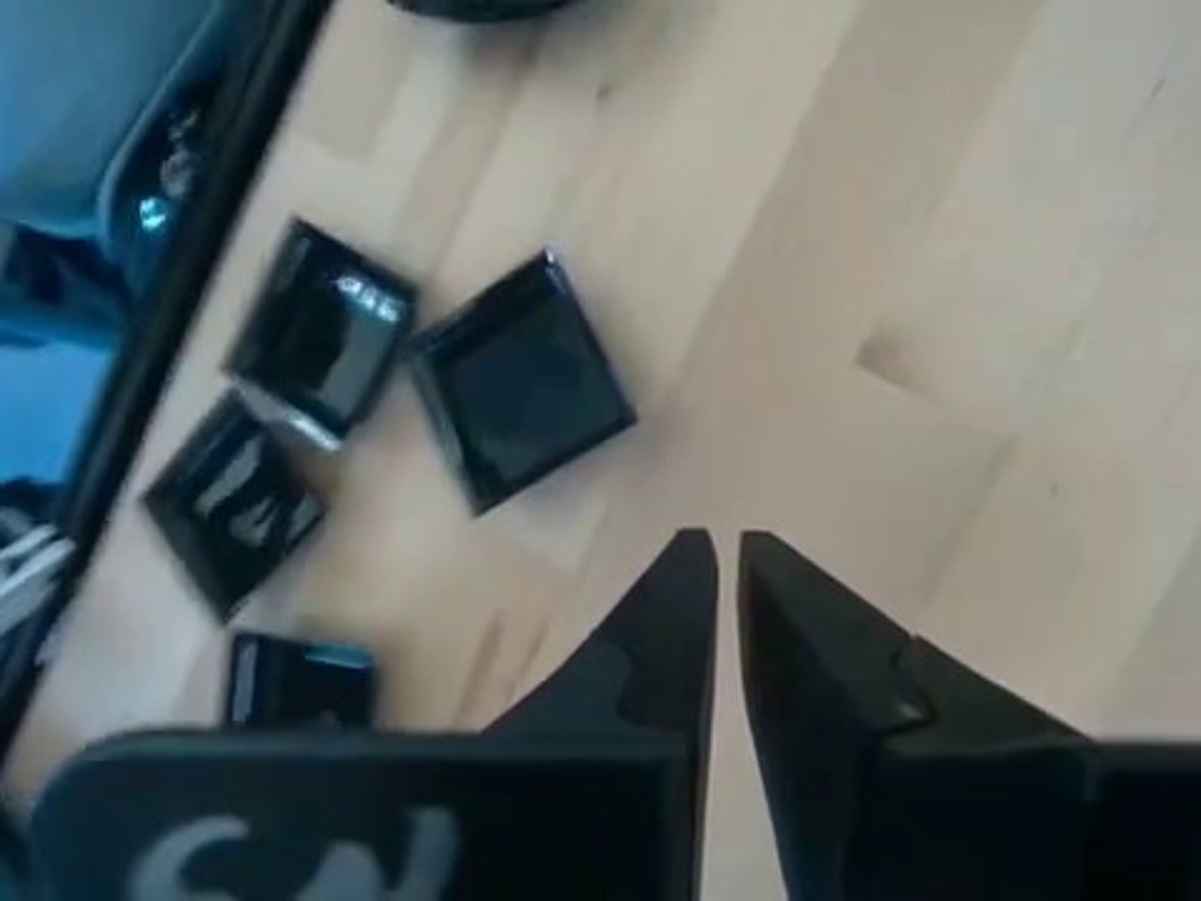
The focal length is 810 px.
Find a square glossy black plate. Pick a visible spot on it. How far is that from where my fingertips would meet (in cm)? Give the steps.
Where the fingertips would meet: at (719, 584), depth: about 10.9 cm
Square glossy black plate: at (336, 309), depth: about 30.7 cm
Forward = object depth - fingertip depth = 30.7 - 10.9 = 19.8 cm
Right of the fingertips: about -12.6 cm
Down from the fingertips: about -7.0 cm
Straight-line distance = sqrt(forward^2 + right^2 + down^2) = sqrt(19.8^2 + (-12.6)^2 + (-7.0)^2) = 24.5 cm
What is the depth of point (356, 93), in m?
0.328
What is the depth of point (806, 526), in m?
0.254
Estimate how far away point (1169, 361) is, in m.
0.222
